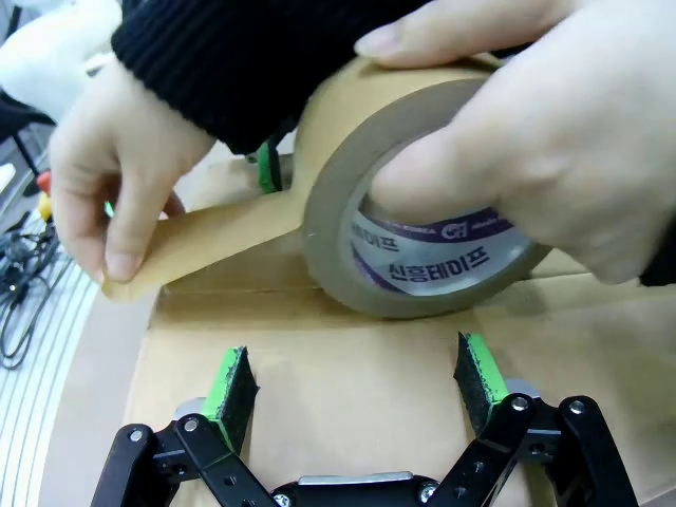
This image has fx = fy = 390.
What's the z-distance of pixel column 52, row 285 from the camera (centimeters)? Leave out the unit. 61.3
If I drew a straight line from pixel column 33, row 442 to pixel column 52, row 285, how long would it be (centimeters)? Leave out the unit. 31.9
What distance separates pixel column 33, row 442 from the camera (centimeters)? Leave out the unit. 41.0
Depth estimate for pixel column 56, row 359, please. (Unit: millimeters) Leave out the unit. 513
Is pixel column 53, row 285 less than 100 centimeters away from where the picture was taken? Yes
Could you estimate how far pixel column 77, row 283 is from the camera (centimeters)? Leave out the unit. 61.3
